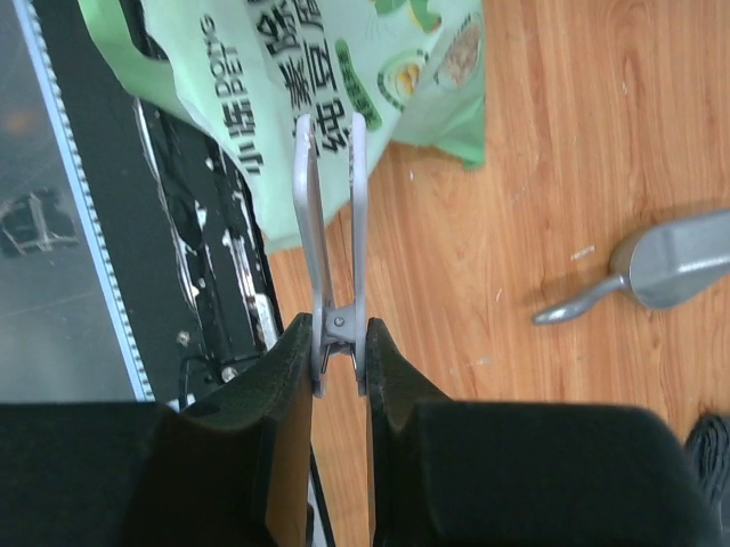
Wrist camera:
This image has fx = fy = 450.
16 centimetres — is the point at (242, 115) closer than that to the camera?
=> Nope.
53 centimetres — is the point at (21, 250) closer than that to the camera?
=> Yep.
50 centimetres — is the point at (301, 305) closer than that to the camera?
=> Yep.
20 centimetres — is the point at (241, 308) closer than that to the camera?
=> Nope.
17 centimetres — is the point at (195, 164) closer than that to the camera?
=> Nope.
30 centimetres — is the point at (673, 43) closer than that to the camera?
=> Nope.
